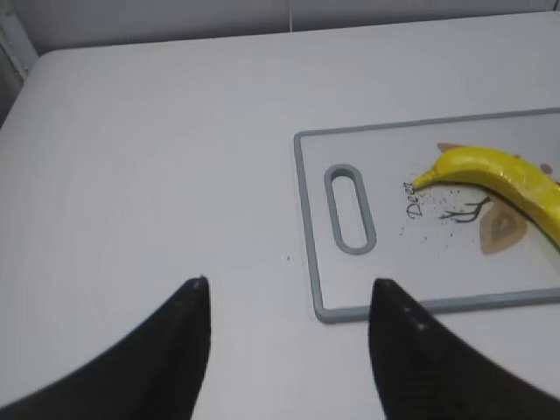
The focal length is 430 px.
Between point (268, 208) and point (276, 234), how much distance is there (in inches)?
1.28

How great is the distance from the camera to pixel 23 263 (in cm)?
42.3

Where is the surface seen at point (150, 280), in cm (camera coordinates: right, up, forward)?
(-12.3, -7.9, 40.4)

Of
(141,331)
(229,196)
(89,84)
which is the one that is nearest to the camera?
(141,331)

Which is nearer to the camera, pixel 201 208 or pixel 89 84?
pixel 201 208

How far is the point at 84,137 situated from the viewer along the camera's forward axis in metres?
0.53

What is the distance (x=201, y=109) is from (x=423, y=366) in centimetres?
50.5

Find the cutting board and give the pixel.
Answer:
(367, 298)

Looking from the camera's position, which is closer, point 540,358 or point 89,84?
point 540,358

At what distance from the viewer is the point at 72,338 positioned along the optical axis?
1.227 feet

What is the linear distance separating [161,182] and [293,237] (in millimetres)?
165

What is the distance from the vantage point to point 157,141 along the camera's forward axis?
20.35 inches

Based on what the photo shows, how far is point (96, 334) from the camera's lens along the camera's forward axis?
1.229ft

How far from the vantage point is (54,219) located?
0.45 meters

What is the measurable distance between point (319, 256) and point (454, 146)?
8.07 inches

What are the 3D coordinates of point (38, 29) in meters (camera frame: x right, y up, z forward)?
(-0.356, 0.244, 0.633)

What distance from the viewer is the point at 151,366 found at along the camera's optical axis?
0.08 meters

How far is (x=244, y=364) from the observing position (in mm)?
353
